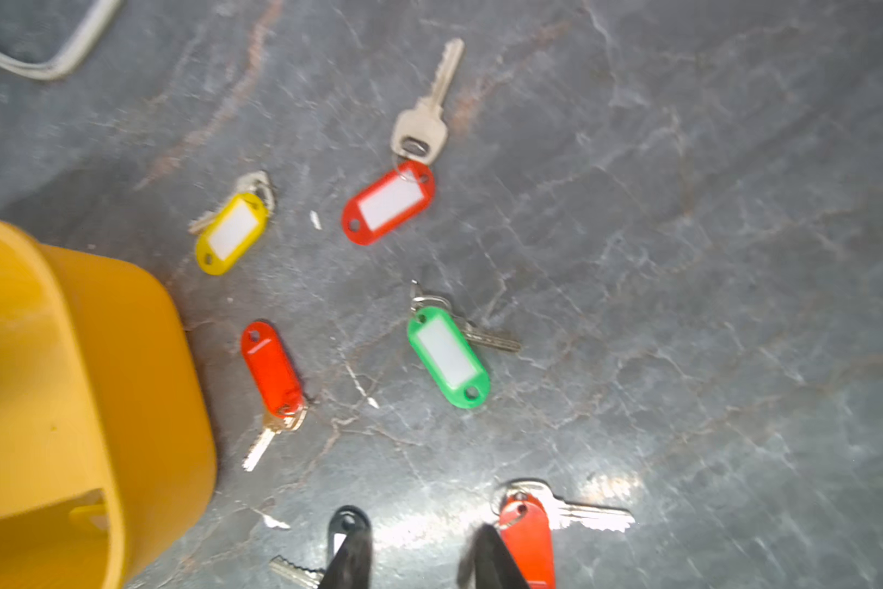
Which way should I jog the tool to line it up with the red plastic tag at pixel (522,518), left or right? Right.
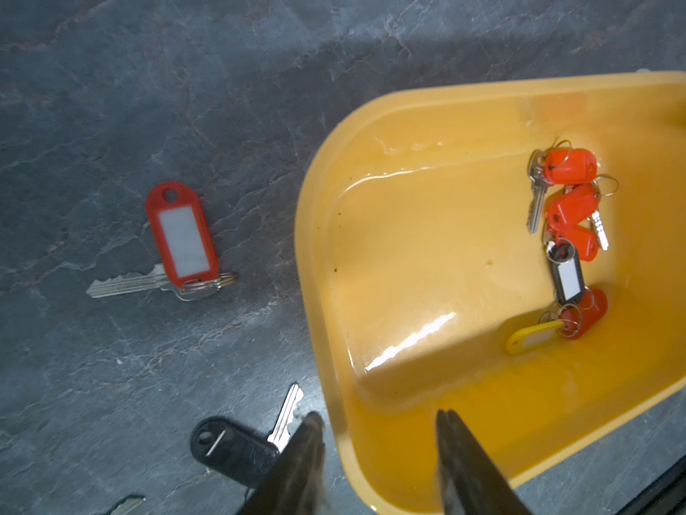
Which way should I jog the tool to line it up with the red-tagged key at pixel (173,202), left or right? Left.
